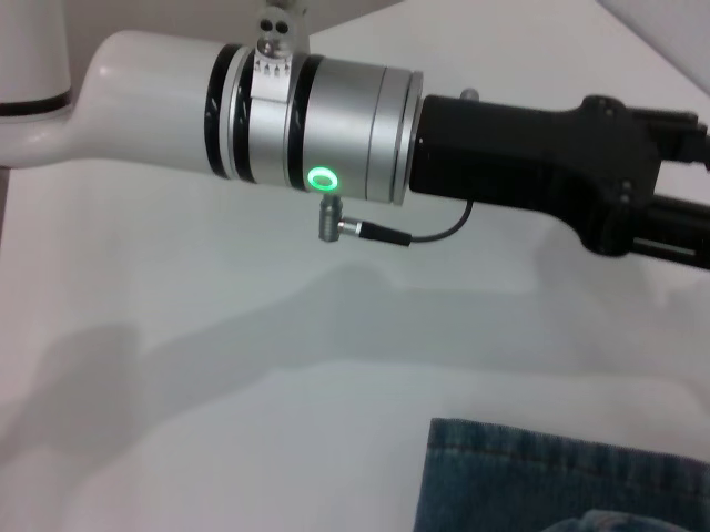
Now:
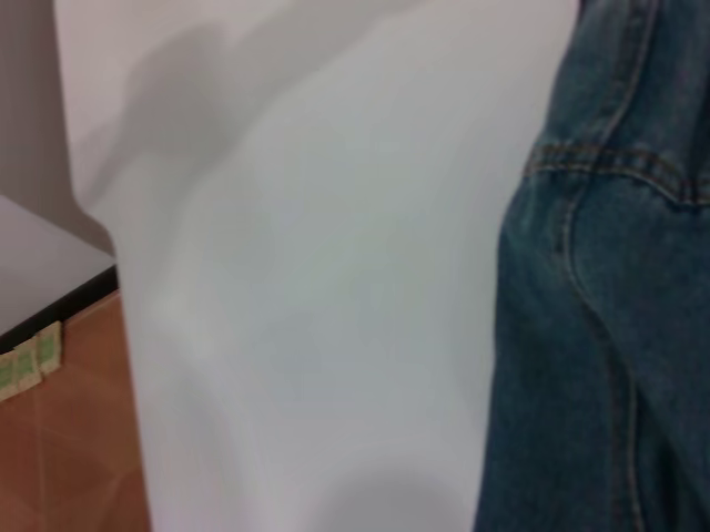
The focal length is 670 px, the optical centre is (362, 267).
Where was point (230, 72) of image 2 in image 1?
[154, 386]
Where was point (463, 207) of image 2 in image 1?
out of view
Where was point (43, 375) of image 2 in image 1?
out of view
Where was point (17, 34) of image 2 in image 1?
out of view
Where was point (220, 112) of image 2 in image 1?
[136, 424]
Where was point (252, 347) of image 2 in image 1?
out of view
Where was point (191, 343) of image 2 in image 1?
out of view
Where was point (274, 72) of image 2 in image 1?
[193, 397]
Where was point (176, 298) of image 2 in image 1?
out of view
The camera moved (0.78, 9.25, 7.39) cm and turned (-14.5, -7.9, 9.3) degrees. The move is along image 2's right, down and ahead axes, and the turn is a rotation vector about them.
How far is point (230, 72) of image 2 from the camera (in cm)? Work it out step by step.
In image 1: (154, 386)
Lens distortion: small
Without the rotation = (154, 386) rotated by (14.5, 7.9, -9.3) degrees = (262, 238)
Parallax in y = 238 - 72 = 166 px
Pixels from centre = 238 - 267 = -29 px
Depth = (focal length * move down - pixels from centre * move ahead) / parallax = (670 * 9.25 - (-29) * 7.39) / 166 = (6197.5 - (-214.31)) / 166 = 6411.81 / 166 = 38.6 cm
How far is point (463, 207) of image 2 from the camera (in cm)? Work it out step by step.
In image 1: out of view, so can't triangulate
Estimated depth: about 29.5 cm
